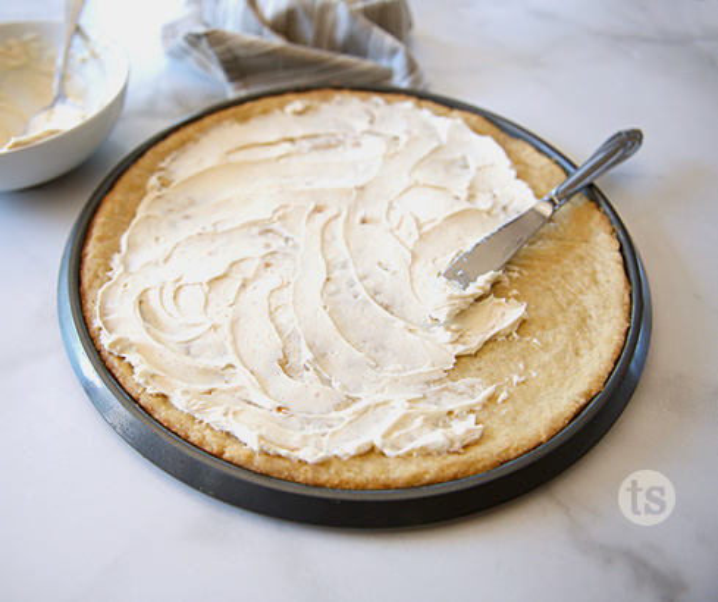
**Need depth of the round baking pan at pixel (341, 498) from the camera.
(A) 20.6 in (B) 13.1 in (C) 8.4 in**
A

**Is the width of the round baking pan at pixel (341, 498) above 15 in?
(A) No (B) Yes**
A

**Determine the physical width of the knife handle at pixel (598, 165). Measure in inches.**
0.5 in

